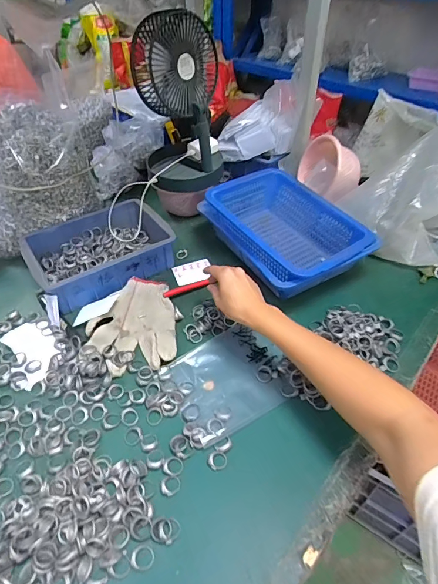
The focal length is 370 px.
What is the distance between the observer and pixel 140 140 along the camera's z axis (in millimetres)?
975

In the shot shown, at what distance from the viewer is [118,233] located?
0.784 meters

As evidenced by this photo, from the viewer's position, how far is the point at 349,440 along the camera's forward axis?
46.2 cm

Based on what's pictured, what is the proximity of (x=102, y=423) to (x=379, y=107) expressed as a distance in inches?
86.73

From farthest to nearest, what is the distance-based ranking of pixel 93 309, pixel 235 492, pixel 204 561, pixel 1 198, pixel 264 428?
pixel 1 198 → pixel 93 309 → pixel 264 428 → pixel 235 492 → pixel 204 561

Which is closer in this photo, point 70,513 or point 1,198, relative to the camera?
point 70,513

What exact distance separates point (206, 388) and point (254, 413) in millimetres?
77

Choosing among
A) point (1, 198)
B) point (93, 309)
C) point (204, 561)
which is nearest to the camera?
point (204, 561)

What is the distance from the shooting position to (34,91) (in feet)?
3.900

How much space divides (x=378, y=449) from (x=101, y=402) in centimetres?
35.1

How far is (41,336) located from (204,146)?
1.527 ft

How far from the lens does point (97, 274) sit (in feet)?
2.100

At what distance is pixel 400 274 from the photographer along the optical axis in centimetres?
68.2

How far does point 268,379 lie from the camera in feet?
1.761

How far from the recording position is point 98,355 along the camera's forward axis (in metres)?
0.559

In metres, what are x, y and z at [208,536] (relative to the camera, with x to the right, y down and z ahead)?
(-0.011, 0.260, 0.396)

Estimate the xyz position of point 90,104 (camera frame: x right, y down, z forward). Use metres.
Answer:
(-0.347, -0.505, 1.003)

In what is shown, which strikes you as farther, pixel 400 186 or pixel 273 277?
pixel 400 186

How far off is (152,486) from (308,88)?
32.10 inches

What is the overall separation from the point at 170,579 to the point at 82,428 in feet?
0.672

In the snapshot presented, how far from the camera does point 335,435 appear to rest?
47.2cm

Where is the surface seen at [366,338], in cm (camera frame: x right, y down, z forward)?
(22.2, 7.0, 56.3)

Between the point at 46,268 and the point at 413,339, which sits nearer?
the point at 413,339
